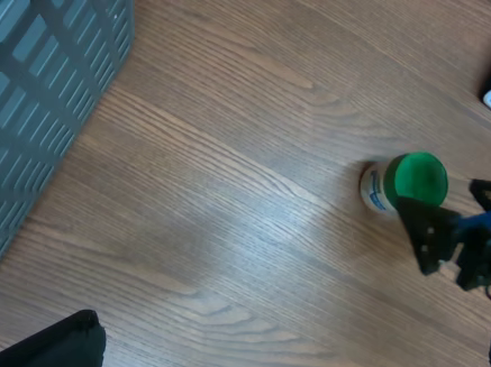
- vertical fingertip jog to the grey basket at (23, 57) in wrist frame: Up 5.7 cm.
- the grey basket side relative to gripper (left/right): Left.
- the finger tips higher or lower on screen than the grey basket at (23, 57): Lower.
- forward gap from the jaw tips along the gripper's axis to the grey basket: 13.6 cm.
